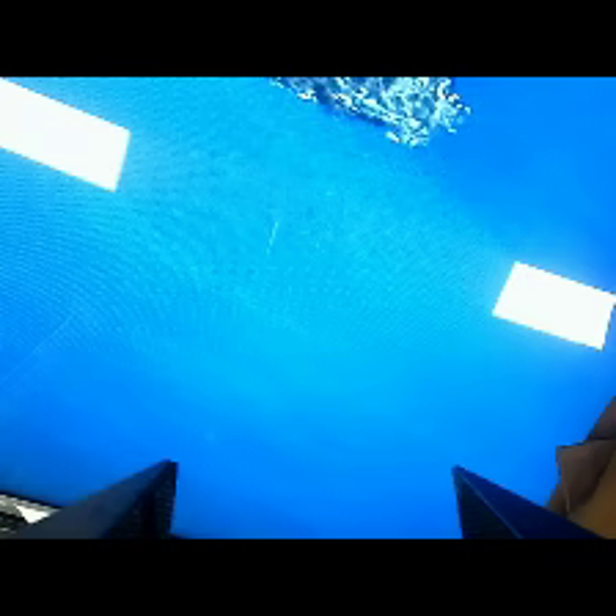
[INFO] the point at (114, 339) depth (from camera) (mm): 384
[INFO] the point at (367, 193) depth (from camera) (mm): 346
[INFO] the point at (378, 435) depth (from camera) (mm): 413
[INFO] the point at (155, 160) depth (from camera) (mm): 338
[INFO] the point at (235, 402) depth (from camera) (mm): 404
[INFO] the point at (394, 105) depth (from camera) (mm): 327
